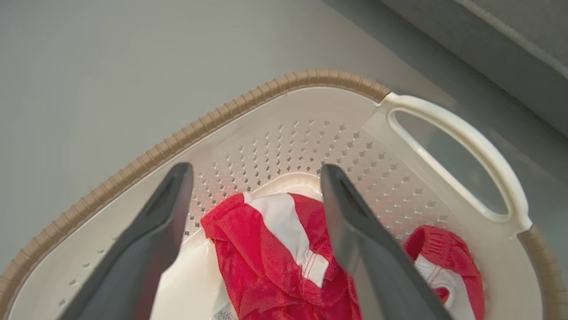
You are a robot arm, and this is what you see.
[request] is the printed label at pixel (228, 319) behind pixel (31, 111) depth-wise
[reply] no
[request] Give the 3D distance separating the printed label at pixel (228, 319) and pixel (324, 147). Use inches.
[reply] 7.2
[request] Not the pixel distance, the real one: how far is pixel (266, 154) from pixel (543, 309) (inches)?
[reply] 8.1
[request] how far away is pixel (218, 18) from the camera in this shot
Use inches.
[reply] 17.1
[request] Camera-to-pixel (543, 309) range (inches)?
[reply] 7.5
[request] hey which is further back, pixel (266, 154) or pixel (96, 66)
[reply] pixel (96, 66)
